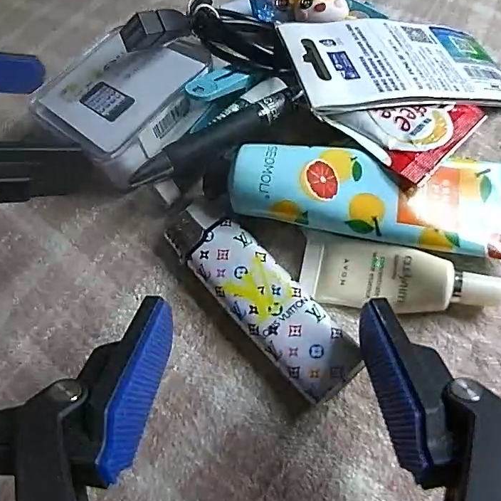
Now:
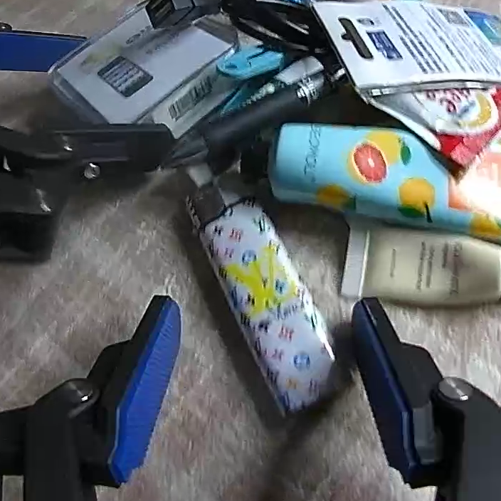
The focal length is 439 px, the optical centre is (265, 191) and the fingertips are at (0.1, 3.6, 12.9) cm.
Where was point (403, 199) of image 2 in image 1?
[353, 214]
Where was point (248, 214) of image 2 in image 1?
[228, 232]
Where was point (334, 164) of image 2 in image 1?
[287, 181]
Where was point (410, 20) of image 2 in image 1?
[371, 40]
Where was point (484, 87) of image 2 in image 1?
[441, 104]
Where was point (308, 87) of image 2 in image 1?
[269, 107]
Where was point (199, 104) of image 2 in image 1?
[178, 124]
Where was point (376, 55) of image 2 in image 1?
[335, 76]
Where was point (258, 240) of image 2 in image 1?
[243, 254]
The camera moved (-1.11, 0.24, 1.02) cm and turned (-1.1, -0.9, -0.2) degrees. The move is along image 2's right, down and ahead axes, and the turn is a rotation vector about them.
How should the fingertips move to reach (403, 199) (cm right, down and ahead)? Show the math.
In image 1: (353, 214)
Lens distortion: too large to triangulate
Depth by eye: about 12.5 cm
Right of the camera: about 4.1 cm
Down from the camera: about 0.2 cm
Offset = (right, down, depth) - fingertips = (4.1, 0.2, 12.5) - (0.1, 3.6, 12.9) = (4.0, -3.4, -0.4) cm
Would the fingertips close on that exact spot? no
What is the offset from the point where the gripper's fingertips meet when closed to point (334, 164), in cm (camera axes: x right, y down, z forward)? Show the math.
In image 1: (287, 181)
Lens distortion: small
Corrected for the turn = (287, 181) rotated by (1.1, 0.9, 0.2) degrees = (294, 173)
Parallax in x = 294 - 334 = -40 px
Pixels from centre = 294 - 265 = 29 px
Depth = (focal length * move right - pixels from centre * move ahead) / parallax = (439 * (-1.11) - 29 * 1.02) / (-40) = (-487.29 - 29.58) / (-40) = -516.87 / (-40) = 12.9 cm
Right of the camera = (x - centre x) * depth / focal length = (334 - 265) * 12.9 / 439 = 2.0 cm
Down from the camera = (y - centre y) * depth / focal length = (164 - 191) * 12.9 / 439 = -0.8 cm
Offset = (right, down, depth) - fingertips = (2.0, -0.8, 12.9) - (0.1, 3.6, 12.9) = (1.9, -4.4, 0.0) cm
Would the fingertips close on that exact spot? no
